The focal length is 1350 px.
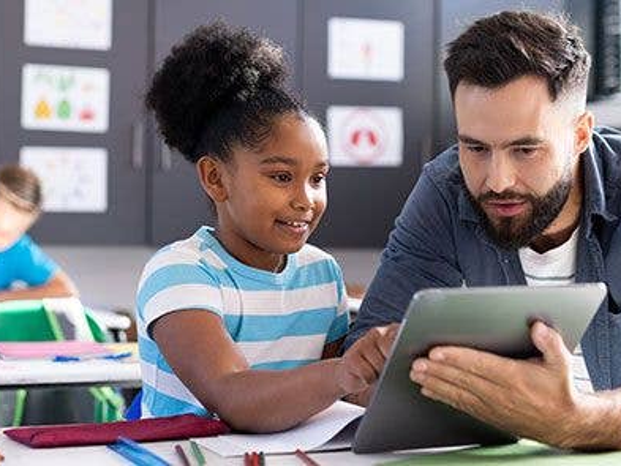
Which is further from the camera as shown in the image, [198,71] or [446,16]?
[446,16]

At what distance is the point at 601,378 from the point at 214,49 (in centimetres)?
74

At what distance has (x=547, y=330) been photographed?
126cm

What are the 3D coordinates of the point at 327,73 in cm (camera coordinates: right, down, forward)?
(8, -70, 596)

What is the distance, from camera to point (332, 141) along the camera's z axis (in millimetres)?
5997

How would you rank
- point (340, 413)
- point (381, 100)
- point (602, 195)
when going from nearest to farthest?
point (340, 413) → point (602, 195) → point (381, 100)

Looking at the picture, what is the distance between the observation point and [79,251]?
600cm

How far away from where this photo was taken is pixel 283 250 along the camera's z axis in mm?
1858

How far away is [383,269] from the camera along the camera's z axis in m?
2.00

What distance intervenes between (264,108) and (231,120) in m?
0.05

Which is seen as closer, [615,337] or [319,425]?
[319,425]

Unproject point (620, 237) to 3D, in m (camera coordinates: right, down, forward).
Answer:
(0.43, 0.01, 1.87)

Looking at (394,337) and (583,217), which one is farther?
(583,217)

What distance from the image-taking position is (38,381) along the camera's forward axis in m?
2.47

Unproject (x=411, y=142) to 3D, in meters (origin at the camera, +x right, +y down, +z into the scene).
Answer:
(0.46, -0.41, 6.20)

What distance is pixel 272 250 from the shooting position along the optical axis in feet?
6.10

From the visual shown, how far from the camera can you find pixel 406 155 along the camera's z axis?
619cm

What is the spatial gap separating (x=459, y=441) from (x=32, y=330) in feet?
7.22

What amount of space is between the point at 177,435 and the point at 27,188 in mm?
3662

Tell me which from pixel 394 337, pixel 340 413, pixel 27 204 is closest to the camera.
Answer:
pixel 394 337

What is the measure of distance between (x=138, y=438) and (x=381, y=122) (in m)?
4.75

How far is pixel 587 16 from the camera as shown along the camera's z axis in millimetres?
6081

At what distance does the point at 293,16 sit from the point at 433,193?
4.00 meters
